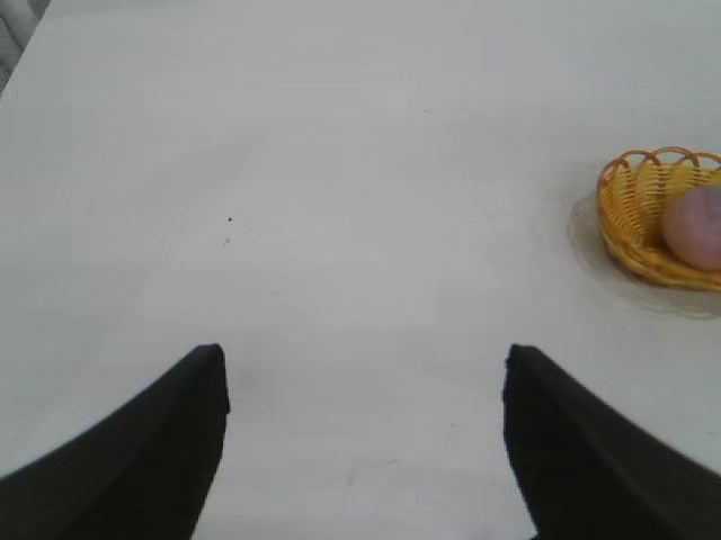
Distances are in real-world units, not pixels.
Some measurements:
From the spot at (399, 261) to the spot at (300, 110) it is 16.5 centimeters.
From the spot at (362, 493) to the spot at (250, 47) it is 38.9 centimeters.
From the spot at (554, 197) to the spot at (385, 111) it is 15.4 centimeters.
